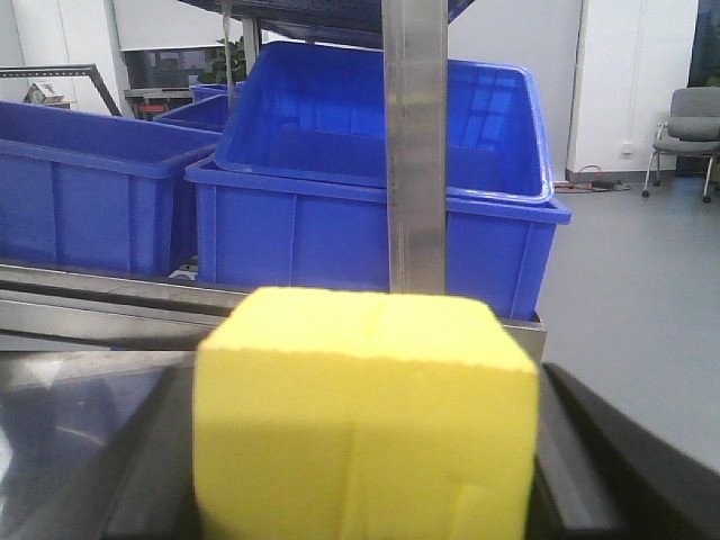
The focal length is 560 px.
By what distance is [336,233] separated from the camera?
681 millimetres

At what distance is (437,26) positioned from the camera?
53.0 centimetres

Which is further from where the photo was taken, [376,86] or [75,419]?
[376,86]

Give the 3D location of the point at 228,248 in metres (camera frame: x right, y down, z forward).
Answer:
(-0.166, -0.003, 0.697)

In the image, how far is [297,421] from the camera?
0.07m

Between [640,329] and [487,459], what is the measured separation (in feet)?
7.56

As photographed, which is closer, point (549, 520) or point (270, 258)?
point (549, 520)

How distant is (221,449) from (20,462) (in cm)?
48.1

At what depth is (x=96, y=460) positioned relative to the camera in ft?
0.28

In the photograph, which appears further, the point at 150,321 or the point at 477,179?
the point at 477,179

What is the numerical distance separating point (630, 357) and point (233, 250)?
1.68 m

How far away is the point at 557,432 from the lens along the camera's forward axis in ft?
0.29

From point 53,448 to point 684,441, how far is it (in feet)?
5.17

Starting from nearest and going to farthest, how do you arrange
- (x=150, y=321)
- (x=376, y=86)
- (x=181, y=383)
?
(x=181, y=383) → (x=150, y=321) → (x=376, y=86)

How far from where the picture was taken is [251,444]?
3.01 inches

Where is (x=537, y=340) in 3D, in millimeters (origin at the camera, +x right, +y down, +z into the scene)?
(213, 109, 679)

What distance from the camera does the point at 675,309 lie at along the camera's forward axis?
225.8cm

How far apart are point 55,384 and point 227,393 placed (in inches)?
23.22

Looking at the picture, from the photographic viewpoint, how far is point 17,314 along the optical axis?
65.8 centimetres

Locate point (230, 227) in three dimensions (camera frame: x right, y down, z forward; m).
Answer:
(-0.162, -0.028, 0.689)

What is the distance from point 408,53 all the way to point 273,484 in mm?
516

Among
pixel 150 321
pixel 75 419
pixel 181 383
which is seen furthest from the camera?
pixel 150 321

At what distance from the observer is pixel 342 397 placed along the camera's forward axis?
0.07 m
